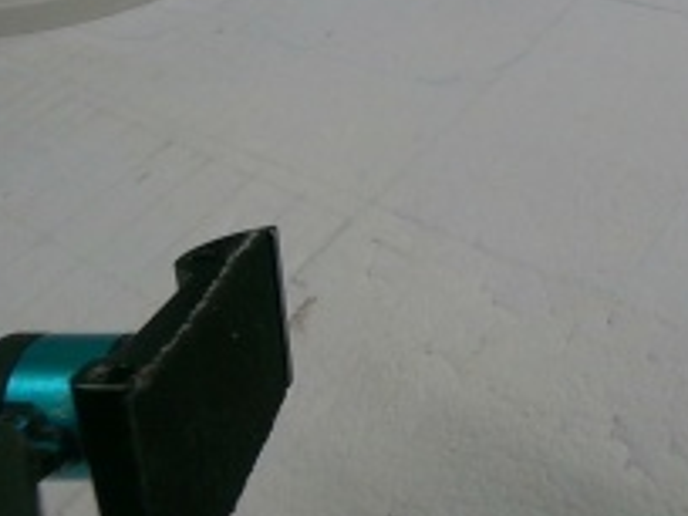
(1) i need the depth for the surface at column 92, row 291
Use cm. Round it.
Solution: It's 21 centimetres away.
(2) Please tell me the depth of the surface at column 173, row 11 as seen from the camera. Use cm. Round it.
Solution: 31 centimetres or so.
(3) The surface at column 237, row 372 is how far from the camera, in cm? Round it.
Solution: That's 9 centimetres.
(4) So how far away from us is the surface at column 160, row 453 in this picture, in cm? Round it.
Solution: 7 centimetres or so.
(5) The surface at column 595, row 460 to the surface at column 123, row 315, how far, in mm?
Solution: About 122 millimetres, straight-line.
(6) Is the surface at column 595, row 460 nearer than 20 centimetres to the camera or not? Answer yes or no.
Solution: yes
